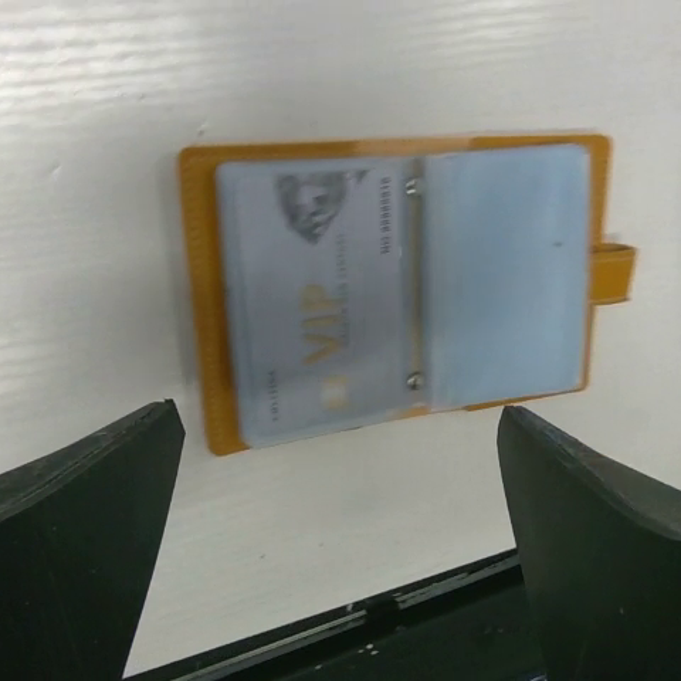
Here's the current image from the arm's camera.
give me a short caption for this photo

an open card holder lies between the fingers of a gripper.

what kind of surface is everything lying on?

it's lying on a white, slightly shiny surface.

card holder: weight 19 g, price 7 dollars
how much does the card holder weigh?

the card holder weighs 19 g.

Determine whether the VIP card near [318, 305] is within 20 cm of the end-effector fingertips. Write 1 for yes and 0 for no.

1

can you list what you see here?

there's an open yellow-brown card holder with clear sleeves and a vip card inside, plus two dark gripper fingers and a dark strip along the bottom edge.

